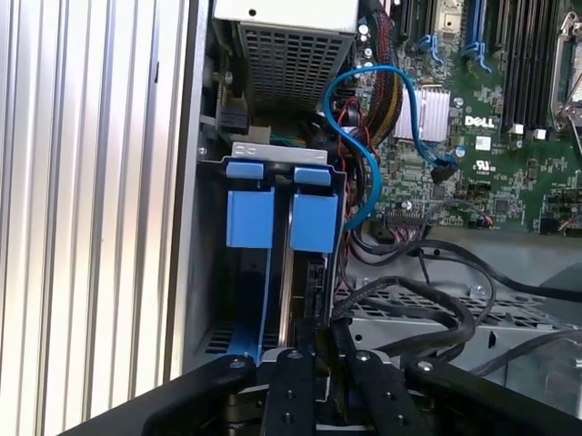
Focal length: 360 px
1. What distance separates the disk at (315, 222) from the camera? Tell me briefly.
About 16.7 cm.
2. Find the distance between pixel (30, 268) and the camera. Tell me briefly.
That's 30.0 cm.
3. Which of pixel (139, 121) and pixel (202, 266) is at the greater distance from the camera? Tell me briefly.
Pixel (139, 121) sits farther back.
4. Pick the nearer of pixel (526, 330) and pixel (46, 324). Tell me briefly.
Pixel (526, 330), I think.
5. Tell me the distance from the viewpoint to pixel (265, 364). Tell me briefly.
Roughly 11.8 cm from the viewpoint.
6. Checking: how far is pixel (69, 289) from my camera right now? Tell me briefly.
Its depth is about 30.3 cm.
